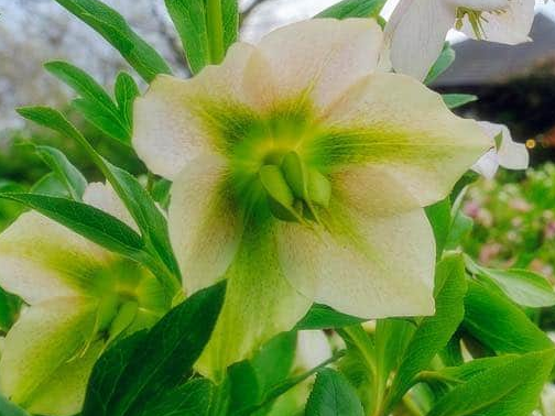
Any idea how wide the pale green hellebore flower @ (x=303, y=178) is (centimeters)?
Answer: 6.7 centimeters
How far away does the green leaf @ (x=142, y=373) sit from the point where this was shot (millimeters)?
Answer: 313 millimeters
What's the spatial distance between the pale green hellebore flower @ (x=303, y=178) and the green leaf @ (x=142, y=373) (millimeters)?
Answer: 56 millimeters
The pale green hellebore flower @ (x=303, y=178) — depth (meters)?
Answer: 0.349 meters
